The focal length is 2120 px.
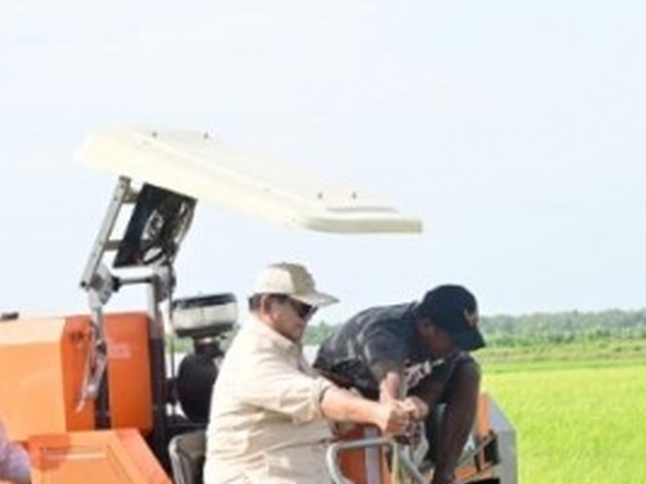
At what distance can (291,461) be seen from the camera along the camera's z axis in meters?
6.68

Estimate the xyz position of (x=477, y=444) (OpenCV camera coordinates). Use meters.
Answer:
(0.67, 0.87, 9.12)

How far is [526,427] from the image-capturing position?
24.5 metres

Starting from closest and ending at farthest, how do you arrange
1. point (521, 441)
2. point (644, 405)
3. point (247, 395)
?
point (247, 395) < point (521, 441) < point (644, 405)

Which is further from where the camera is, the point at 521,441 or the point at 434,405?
the point at 521,441

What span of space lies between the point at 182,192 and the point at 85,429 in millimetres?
855

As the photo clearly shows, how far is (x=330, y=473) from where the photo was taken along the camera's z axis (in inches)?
259

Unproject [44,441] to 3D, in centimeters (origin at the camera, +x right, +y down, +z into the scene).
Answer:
(-90, 65, 690)

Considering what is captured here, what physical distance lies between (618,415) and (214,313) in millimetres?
18588

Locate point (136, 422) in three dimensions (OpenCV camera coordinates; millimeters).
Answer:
(-639, 619, 7283)

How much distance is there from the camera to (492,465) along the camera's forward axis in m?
9.47

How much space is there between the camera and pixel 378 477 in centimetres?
706

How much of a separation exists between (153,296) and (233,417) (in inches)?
33.5

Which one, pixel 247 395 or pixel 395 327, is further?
pixel 395 327

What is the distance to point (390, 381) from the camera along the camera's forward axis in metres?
6.66

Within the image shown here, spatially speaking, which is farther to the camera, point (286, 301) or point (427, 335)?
point (427, 335)

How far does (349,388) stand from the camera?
291 inches

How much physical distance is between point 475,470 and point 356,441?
2614 millimetres

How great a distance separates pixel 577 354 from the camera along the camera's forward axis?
71.0 meters

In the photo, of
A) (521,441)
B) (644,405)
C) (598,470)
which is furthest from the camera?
(644,405)

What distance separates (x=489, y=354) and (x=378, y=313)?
7076 cm

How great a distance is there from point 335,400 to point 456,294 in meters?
2.03

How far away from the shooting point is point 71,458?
684cm
